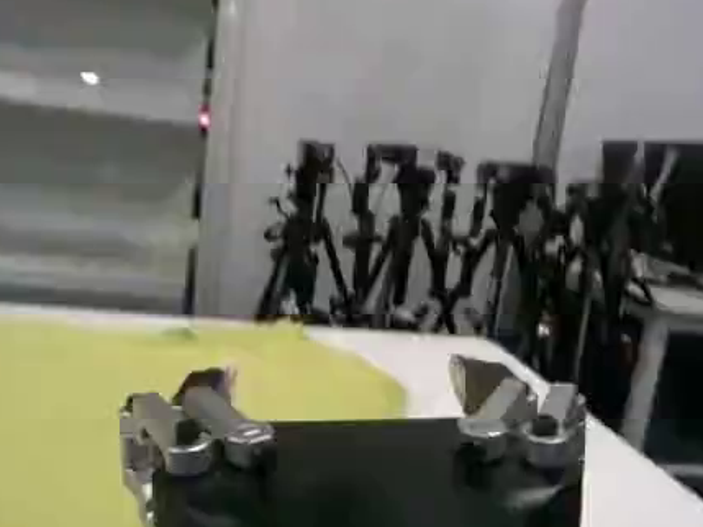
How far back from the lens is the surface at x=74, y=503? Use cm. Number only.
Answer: 33
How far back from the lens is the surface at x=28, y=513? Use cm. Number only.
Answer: 32
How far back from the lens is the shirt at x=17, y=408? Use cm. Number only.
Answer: 43
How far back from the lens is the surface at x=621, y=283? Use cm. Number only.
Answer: 137
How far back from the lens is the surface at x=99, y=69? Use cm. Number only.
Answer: 142
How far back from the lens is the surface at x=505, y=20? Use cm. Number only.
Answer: 180
